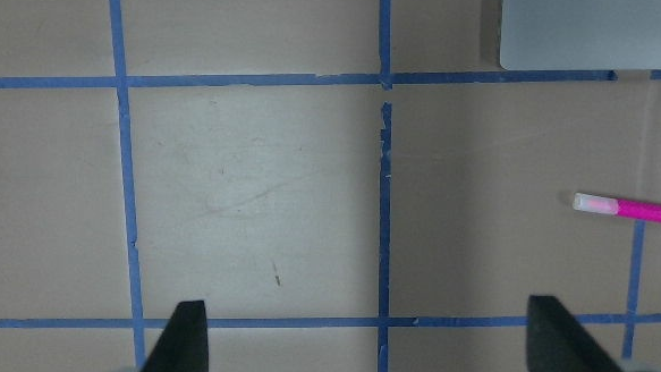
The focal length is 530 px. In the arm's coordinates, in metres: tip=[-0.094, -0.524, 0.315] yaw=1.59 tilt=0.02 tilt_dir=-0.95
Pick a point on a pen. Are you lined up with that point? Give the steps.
Pen: pixel (587, 203)
Where the gripper would land: (344, 138)
Error right in the picture ≈ 0.223 m
Error up in the picture ≈ -0.064 m
Picture right, in the arm's axes = (cos(yaw), sin(yaw)) = (cos(1.59), sin(1.59)) = (-0.019, 1.000)
Picture up, in the arm's axes = (-sin(yaw), cos(yaw)) = (-1.000, -0.019)
Move = error right × picture right + error up × picture up = 0.223 × (-0.019, 1.000) + (-0.064) × (-1.000, -0.019) = (0.060, 0.224) m
Target = tip + move = (-0.094, -0.524) + (0.060, 0.224) = (-0.034, -0.300) m
Length of the move = √(0.060² + 0.224²) = 0.232 m
Lined up (within 0.02 m)? 0.232 ≥ 0.02, so no
